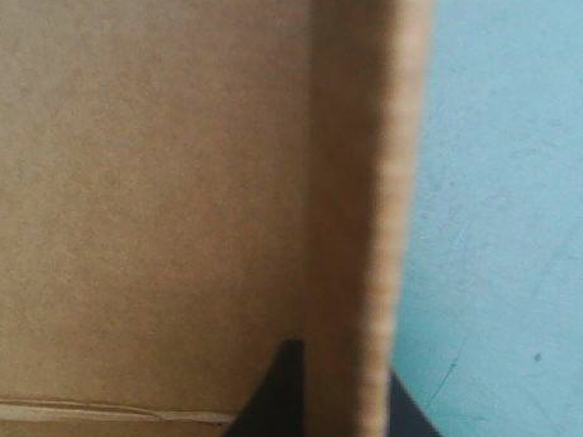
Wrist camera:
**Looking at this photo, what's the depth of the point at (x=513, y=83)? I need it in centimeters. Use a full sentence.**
From the lens, the point at (x=513, y=83) is about 28.7 cm away.

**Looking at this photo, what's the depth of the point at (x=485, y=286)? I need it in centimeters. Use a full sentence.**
From the lens, the point at (x=485, y=286) is about 28.2 cm away.

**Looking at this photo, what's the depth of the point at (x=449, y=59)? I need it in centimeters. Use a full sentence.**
From the lens, the point at (x=449, y=59) is about 29.1 cm away.

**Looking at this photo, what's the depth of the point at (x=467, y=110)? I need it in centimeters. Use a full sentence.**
From the lens, the point at (x=467, y=110) is about 28.9 cm away.

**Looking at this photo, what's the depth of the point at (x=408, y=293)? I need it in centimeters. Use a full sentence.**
From the lens, the point at (x=408, y=293) is about 28.7 cm away.

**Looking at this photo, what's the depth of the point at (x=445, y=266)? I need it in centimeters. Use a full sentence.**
From the lens, the point at (x=445, y=266) is about 28.6 cm away.

